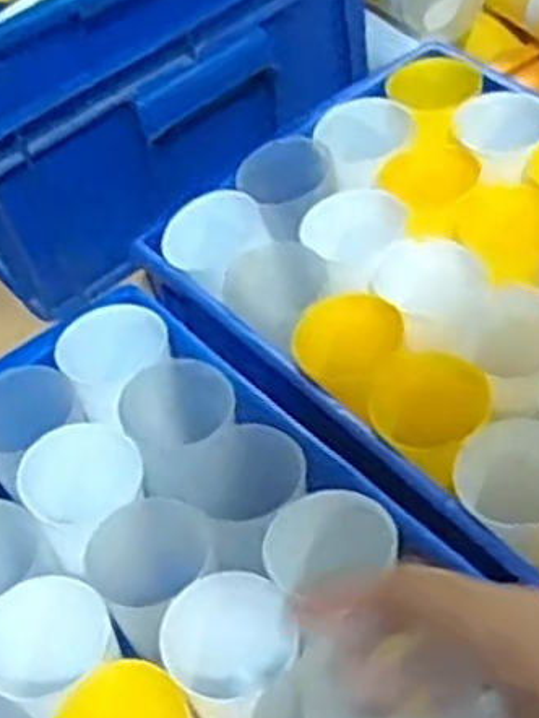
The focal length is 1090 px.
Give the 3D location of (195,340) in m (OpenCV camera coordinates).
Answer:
(-0.042, -0.010, 0.631)

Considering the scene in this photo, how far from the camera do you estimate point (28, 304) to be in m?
0.816

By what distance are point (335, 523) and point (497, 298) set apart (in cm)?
17.0

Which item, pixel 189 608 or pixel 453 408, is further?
pixel 453 408

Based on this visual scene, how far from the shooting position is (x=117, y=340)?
638 mm

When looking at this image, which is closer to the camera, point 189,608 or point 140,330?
point 189,608

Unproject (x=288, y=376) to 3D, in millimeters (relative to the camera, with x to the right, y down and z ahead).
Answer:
(10, 10, 602)

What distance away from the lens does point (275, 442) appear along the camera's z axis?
1.878ft

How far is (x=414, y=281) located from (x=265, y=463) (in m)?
0.145

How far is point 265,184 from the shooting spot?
0.728 meters

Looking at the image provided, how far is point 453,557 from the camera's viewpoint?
51.1cm

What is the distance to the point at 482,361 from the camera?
1.965 feet

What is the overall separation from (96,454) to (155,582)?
0.078 meters

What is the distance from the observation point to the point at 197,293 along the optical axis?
654mm

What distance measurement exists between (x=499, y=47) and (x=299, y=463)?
529 millimetres

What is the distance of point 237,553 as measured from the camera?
0.538 meters

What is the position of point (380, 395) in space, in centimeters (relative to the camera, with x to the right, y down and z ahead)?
(6.2, 2.1, 60.5)

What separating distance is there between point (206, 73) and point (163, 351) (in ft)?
0.756

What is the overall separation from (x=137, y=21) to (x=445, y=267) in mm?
266

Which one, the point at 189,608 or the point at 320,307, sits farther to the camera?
the point at 320,307

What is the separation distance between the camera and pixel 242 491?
567 mm
